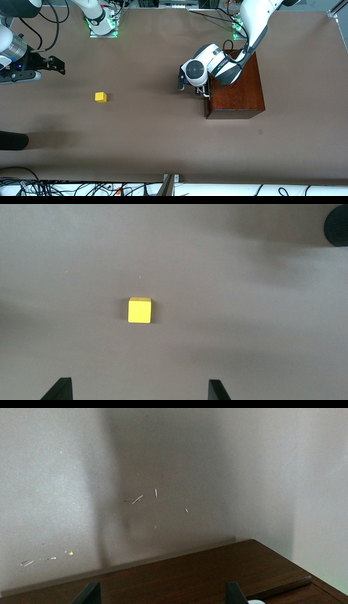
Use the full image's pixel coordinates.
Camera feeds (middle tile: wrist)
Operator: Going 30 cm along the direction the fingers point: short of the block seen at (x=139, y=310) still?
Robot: yep
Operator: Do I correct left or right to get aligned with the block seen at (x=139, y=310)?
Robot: left
